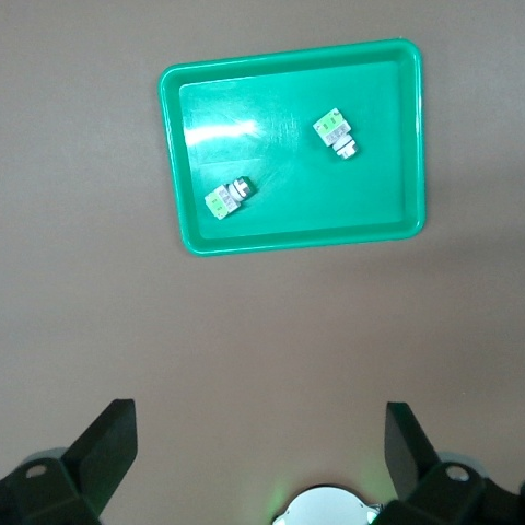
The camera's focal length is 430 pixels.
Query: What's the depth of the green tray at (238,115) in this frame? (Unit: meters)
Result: 0.573
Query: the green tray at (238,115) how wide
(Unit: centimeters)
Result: 33.5
